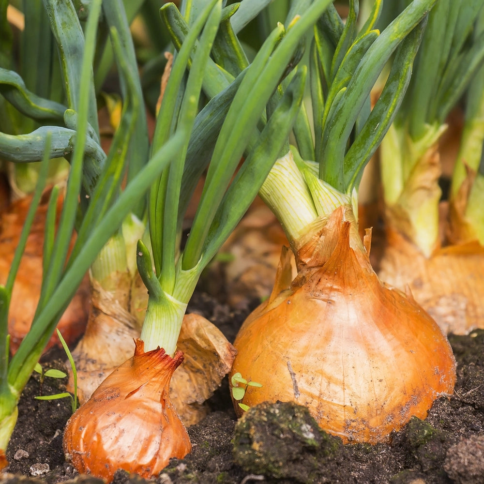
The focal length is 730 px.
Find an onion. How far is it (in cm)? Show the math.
Pixel: (343, 341)
Edges: (279, 266), (419, 417)
Size in the image = sqrt((419 - 279)^2 + (417 - 266)^2) = 206 px
Real size ≈ 7.7 cm
Depth = focal length * real size / size in the image = 730 * 7.7 / 206 = 27.3 cm
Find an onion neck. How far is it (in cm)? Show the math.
Pixel: (412, 185)
Edges: (402, 127), (426, 256)
Size in the image = sqrt((426 - 402)^2 + (256 - 127)^2) = 131 px
Real size ≈ 6.9 cm
Depth = focal length * real size / size in the image = 730 * 6.9 / 131 = 38.5 cm
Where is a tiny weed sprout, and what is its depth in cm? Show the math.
Pixel: (60, 375)
Edges: (56, 330), (72, 412)
Size in the image = sqrt((72 - 56)^2 + (412 - 330)^2) = 84 px
Real size ≈ 3.2 cm
Depth = focal length * real size / size in the image = 730 * 3.2 / 84 = 27.8 cm
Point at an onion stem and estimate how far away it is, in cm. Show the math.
Pixel: (163, 324)
Edges: (155, 349), (170, 295)
Size in the image = sqrt((170 - 155)^2 + (349 - 295)^2) = 56 px
Real size ≈ 2.1 cm
Depth = focal length * real size / size in the image = 730 * 2.1 / 56 = 27.4 cm
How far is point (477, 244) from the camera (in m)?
0.377
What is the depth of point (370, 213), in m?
0.419
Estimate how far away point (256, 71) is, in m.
0.244
